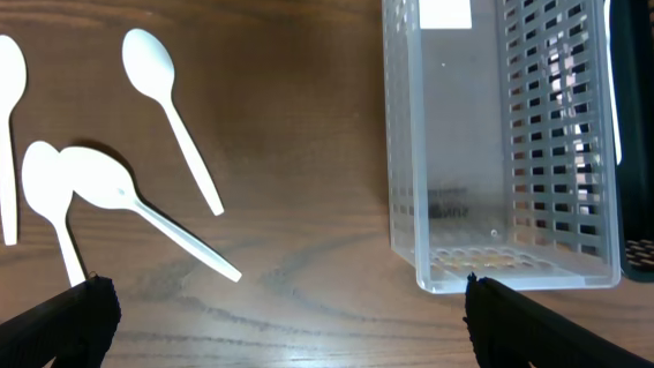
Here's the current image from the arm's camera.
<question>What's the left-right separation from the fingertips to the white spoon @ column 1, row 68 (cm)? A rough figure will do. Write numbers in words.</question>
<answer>Left twenty-three centimetres</answer>
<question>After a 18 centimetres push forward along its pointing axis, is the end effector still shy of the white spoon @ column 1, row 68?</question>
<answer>Yes</answer>
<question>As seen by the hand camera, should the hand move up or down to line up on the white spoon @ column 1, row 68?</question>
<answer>Up</answer>
